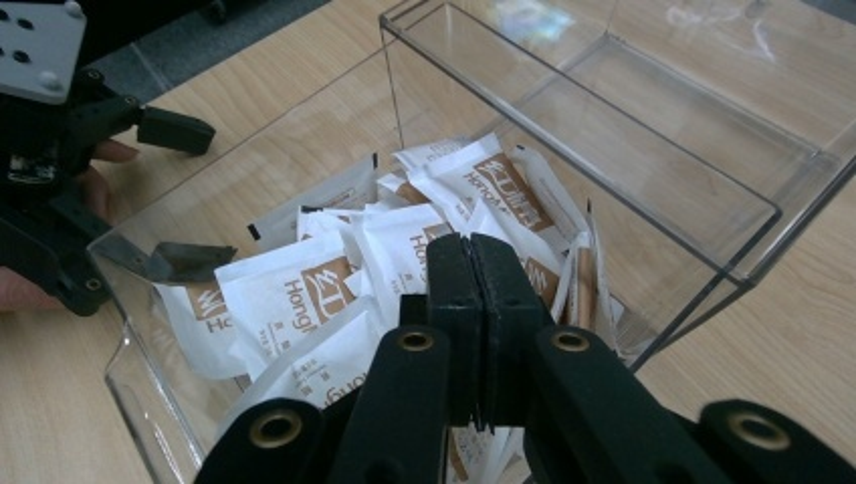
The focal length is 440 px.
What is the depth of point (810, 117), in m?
0.265
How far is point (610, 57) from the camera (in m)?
0.301
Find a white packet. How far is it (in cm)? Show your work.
Location: (287, 291)
Endpoints: (234, 323), (346, 288)
Span in pixels = sqrt((346 - 234)^2 + (323 - 288)^2) = 117 px
Real span ≈ 4.2 cm
Distance from the camera = focal length * real span / span in pixels = 440 * 4.2 / 117 = 15.8 cm
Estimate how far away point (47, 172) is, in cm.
18.7
